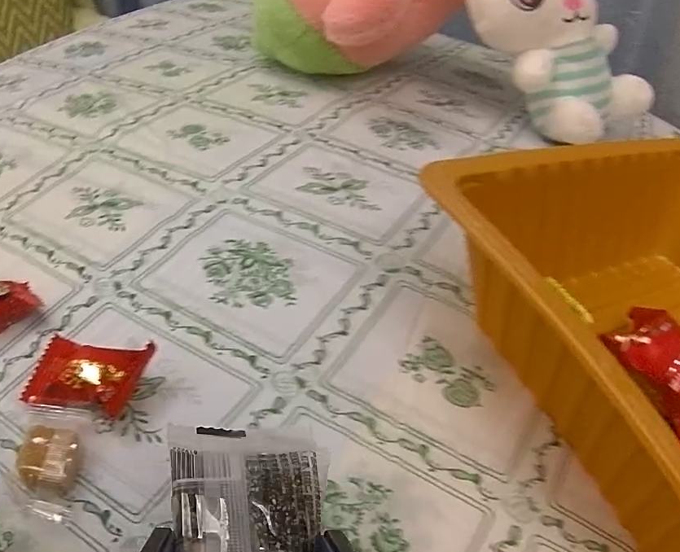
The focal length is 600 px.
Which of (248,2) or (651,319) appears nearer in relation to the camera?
(651,319)

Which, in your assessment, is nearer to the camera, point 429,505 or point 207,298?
point 429,505

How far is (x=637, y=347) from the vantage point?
22.6cm

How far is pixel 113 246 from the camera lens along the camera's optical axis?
0.29 metres

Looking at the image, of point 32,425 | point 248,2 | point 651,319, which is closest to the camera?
point 32,425

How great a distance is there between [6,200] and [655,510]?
348 millimetres

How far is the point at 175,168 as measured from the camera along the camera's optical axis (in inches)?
13.49

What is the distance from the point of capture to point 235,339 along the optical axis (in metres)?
0.25

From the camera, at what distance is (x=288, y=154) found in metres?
0.36

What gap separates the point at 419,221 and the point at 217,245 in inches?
4.18

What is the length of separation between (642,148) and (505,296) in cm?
14.3

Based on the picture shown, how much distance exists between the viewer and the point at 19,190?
0.32 meters

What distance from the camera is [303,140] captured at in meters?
0.38

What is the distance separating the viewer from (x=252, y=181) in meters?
0.34

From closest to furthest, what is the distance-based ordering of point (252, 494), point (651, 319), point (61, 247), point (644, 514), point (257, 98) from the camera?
1. point (252, 494)
2. point (644, 514)
3. point (651, 319)
4. point (61, 247)
5. point (257, 98)

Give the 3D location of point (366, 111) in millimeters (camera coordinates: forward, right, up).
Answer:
(423, 21, 117)

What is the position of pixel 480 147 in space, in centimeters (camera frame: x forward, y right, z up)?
(40.5, 9.7, 8.9)

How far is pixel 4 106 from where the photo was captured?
40.0 centimetres

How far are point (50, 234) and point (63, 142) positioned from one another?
0.331ft

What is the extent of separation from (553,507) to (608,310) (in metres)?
0.12

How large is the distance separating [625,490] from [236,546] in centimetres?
14.1

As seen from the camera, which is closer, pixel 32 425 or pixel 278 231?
pixel 32 425

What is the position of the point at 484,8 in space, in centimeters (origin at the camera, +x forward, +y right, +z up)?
(39.1, 10.5, 18.9)
